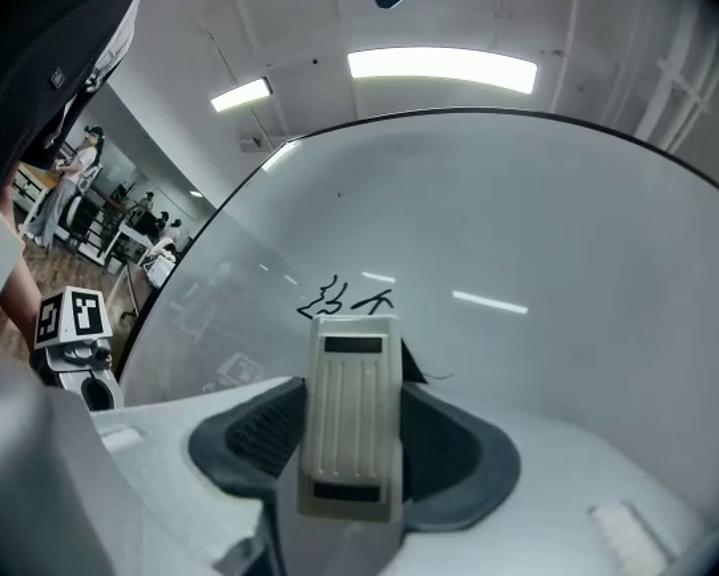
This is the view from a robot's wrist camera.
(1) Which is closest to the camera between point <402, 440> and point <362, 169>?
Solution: Point <402, 440>
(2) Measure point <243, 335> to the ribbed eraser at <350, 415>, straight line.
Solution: Around 15.8 centimeters
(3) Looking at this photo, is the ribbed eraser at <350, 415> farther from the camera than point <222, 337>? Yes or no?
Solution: No
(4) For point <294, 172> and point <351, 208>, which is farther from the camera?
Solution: Point <294, 172>
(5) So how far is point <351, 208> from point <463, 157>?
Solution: Around 15.6 centimeters
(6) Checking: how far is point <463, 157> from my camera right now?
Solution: Around 20.9 centimeters
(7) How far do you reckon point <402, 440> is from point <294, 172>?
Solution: Around 45.1 centimeters
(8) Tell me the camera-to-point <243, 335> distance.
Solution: Around 19.5 centimeters
